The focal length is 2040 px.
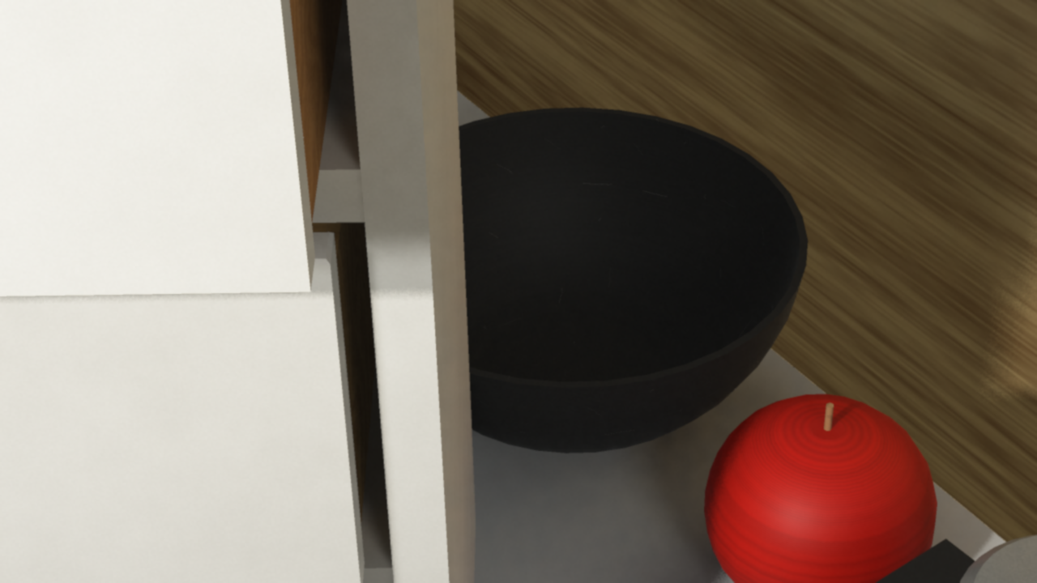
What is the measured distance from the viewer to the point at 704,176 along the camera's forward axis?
0.828 m

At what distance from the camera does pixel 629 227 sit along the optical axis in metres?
0.848

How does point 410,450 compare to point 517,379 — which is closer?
point 410,450

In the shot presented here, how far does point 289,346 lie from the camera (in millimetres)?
475

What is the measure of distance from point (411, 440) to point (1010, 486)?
0.540 metres

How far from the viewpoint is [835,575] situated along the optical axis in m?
0.668

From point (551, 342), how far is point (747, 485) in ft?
0.550

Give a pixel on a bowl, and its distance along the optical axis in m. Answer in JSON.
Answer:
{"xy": [616, 274], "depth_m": 0.847}

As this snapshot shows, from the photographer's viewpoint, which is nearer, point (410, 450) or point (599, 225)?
point (410, 450)

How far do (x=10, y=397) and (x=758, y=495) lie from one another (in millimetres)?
278

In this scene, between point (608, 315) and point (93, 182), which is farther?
point (608, 315)

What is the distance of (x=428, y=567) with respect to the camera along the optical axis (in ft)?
1.760

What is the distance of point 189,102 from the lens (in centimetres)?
39.1

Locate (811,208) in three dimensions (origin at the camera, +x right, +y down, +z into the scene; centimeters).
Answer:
(14.9, -4.2, 103.4)

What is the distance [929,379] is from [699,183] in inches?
9.09

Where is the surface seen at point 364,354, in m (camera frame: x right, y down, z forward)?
(-0.043, 0.017, 0.566)

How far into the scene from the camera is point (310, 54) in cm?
44.4

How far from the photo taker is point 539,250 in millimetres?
850
